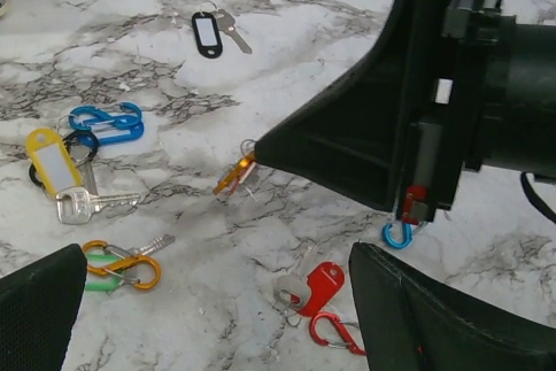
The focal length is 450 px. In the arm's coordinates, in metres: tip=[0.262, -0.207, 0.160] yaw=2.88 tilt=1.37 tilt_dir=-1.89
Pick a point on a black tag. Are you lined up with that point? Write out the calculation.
Black tag: pixel (208, 41)
Going straight down, the gripper lands at: (159, 338)
Error right in the picture ≈ 0.021 m
Error up in the picture ≈ 0.247 m
Picture right, in the arm's axes = (cos(yaw), sin(yaw)) = (cos(2.88), sin(2.88)) = (-0.966, 0.259)
Picture up, in the arm's axes = (-sin(yaw), cos(yaw)) = (-0.259, -0.966)
Move = error right * picture right + error up * picture up = 0.021 * (-0.966, 0.259) + 0.247 * (-0.259, -0.966) = (-0.084, -0.233) m
Target = tip + move = (0.262, -0.207) + (-0.084, -0.233) = (0.178, -0.440) m
Length of the move = sqrt((-0.084)^2 + (-0.233)^2) = 0.248 m
Lined up (within 0.02 m)? 0.248 >= 0.02, so no
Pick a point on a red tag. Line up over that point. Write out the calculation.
Red tag: pixel (325, 280)
Going straight down, the gripper lands at: (159, 338)
Error right in the picture ≈ 0.113 m
Error up in the picture ≈ 0.045 m
Picture right, in the arm's axes = (cos(yaw), sin(yaw)) = (cos(2.88), sin(2.88)) = (-0.966, 0.259)
Picture up, in the arm's axes = (-sin(yaw), cos(yaw)) = (-0.259, -0.966)
Move = error right * picture right + error up * picture up = 0.113 * (-0.966, 0.259) + 0.045 * (-0.259, -0.966) = (-0.121, -0.014) m
Target = tip + move = (0.262, -0.207) + (-0.121, -0.014) = (0.141, -0.221) m
Length of the move = sqrt((-0.121)^2 + (-0.014)^2) = 0.122 m
Lined up before the move (within 0.02 m)? 0.122 >= 0.02, so no
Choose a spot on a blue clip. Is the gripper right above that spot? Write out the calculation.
Blue clip: pixel (101, 120)
Going straight down, the gripper lands at: (159, 338)
Error right in the picture ≈ -0.054 m
Error up in the picture ≈ 0.149 m
Picture right, in the arm's axes = (cos(yaw), sin(yaw)) = (cos(2.88), sin(2.88)) = (-0.966, 0.259)
Picture up, in the arm's axes = (-sin(yaw), cos(yaw)) = (-0.259, -0.966)
Move = error right * picture right + error up * picture up = -0.054 * (-0.966, 0.259) + 0.149 * (-0.259, -0.966) = (0.014, -0.158) m
Target = tip + move = (0.262, -0.207) + (0.014, -0.158) = (0.276, -0.365) m
Length of the move = sqrt(0.014^2 + (-0.158)^2) = 0.159 m
Lined up (within 0.02 m)? 0.159 >= 0.02, so no
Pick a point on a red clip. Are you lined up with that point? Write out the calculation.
Red clip: pixel (348, 344)
Going straight down, the gripper lands at: (159, 338)
Error right in the picture ≈ 0.127 m
Error up in the picture ≈ 0.002 m
Picture right, in the arm's axes = (cos(yaw), sin(yaw)) = (cos(2.88), sin(2.88)) = (-0.966, 0.259)
Picture up, in the arm's axes = (-sin(yaw), cos(yaw)) = (-0.259, -0.966)
Move = error right * picture right + error up * picture up = 0.127 * (-0.966, 0.259) + 0.002 * (-0.259, -0.966) = (-0.123, 0.031) m
Target = tip + move = (0.262, -0.207) + (-0.123, 0.031) = (0.139, -0.176) m
Length of the move = sqrt((-0.123)^2 + 0.031^2) = 0.127 m
Lined up (within 0.02 m)? 0.127 >= 0.02, so no
